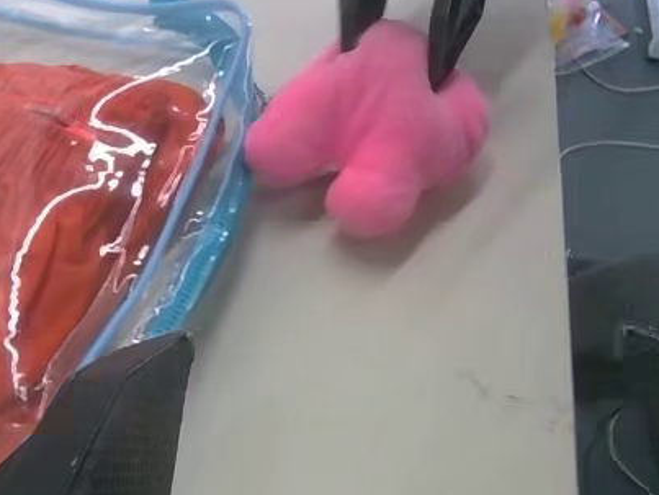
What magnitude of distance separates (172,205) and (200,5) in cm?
10.7

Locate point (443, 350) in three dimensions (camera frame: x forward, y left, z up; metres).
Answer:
(0.239, -0.043, -0.039)

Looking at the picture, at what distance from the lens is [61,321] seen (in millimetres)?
224

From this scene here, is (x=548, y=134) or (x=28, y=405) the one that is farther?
(x=548, y=134)

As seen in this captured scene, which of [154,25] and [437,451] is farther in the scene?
[154,25]

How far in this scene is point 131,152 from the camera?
0.854 feet

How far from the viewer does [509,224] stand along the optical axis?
272mm

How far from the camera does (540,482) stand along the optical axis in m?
0.209

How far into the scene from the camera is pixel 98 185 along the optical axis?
0.819ft

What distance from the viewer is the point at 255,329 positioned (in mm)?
243

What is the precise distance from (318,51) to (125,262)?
0.155 meters

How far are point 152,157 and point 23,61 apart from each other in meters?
0.111

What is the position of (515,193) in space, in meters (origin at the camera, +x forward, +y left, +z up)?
(0.281, -0.080, 0.023)

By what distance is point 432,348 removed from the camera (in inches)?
9.41

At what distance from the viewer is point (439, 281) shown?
25.6 cm

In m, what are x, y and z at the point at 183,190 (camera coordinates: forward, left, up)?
(0.253, 0.056, 0.022)

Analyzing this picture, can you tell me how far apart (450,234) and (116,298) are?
0.439 ft

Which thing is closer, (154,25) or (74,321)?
(74,321)

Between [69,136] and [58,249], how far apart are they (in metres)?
0.054

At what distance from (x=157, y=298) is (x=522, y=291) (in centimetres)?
13.9

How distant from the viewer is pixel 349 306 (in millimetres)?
249
